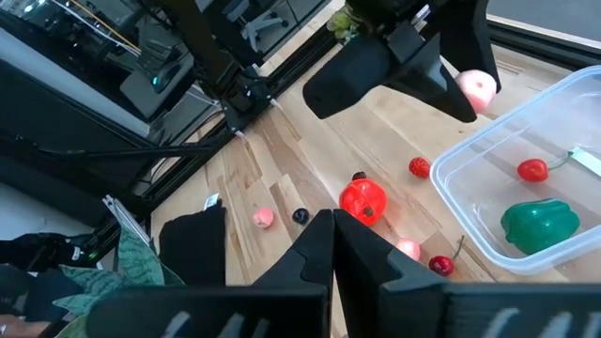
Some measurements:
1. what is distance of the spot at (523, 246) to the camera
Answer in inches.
About 10.5 in from the camera.
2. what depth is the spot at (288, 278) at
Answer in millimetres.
About 60 mm.
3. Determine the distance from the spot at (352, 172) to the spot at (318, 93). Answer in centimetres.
28.6 cm or so.
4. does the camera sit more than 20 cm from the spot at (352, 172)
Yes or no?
Yes.
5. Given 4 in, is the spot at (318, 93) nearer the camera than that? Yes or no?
No.
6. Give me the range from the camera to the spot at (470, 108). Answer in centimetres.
21.9 cm.
